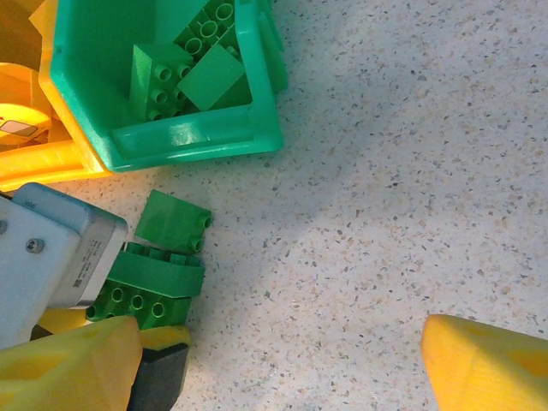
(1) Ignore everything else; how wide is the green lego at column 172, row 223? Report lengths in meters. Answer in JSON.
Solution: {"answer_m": 0.040}
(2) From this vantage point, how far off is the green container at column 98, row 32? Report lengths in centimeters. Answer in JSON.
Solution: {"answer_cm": 21.0}
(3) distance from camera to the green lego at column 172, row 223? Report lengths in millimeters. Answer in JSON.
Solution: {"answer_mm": 210}
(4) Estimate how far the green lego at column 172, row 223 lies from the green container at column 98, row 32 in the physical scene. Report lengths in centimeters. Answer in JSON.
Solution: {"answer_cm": 13.0}
